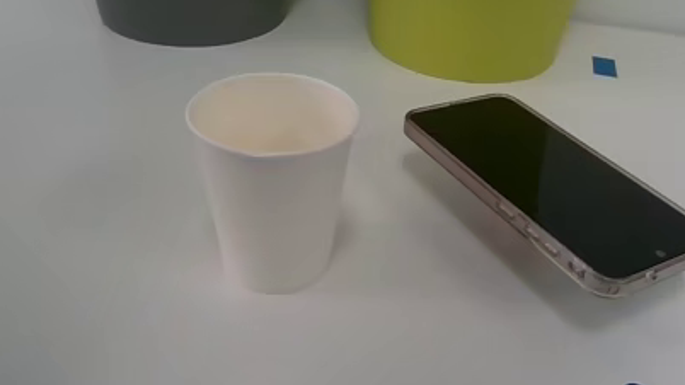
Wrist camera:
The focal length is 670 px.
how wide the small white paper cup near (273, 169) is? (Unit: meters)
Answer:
~0.060 m.
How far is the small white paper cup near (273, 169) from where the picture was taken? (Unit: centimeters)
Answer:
~25.7 cm.
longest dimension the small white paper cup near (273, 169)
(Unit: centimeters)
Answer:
~9.7 cm.
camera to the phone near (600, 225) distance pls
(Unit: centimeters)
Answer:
~31.0 cm.
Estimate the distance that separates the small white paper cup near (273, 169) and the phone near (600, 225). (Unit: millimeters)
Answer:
~155 mm.
